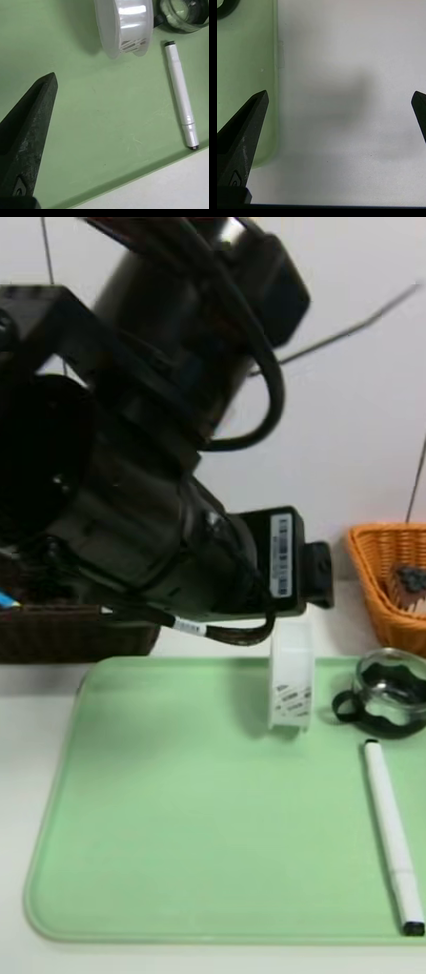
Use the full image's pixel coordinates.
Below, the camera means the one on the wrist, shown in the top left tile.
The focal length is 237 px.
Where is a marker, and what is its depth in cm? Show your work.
Position in the image: (181, 95)
Opposite edges: (168, 42), (194, 149)
Size in pixels = √((194 − 168)² + (149 − 42)²) = 110 px
Real size ≈ 15.6 cm
Distance from the camera = focal length × real size ÷ size in pixels = 237 × 15.6 ÷ 110 = 33.6 cm
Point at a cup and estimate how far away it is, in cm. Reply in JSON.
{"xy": [189, 5], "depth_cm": 33.9}
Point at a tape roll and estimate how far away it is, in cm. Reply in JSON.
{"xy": [122, 7], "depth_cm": 21.8}
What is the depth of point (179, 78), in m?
0.330
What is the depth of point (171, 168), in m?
0.337
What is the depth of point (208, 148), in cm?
35.4
